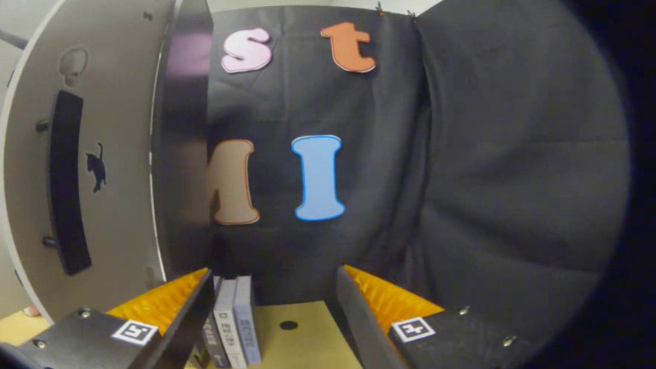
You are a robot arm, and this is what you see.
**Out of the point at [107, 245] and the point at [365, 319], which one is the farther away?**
the point at [107, 245]

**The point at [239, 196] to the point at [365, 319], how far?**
0.719m

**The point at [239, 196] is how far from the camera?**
0.744m

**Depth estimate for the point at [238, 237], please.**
0.752m

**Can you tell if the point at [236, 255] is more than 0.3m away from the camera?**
yes

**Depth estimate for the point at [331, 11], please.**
0.779m

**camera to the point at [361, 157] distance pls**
0.831m

